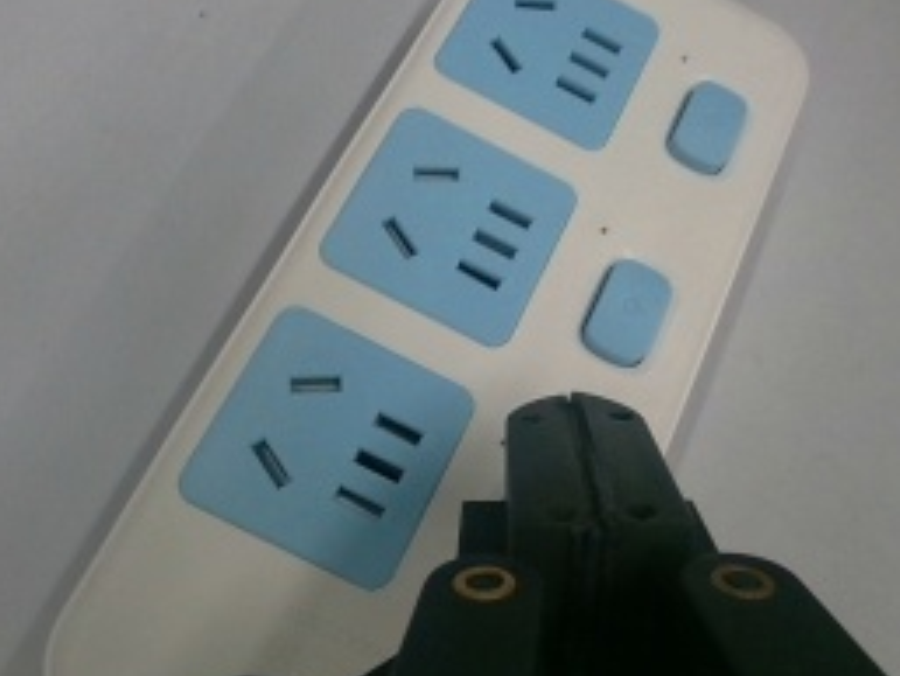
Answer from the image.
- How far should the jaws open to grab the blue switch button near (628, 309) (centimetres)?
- approx. 1.1cm
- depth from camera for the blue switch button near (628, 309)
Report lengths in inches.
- approx. 5.1in
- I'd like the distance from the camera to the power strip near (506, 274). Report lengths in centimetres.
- approx. 12.9cm
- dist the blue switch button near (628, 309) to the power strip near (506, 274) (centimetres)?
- approx. 2.2cm
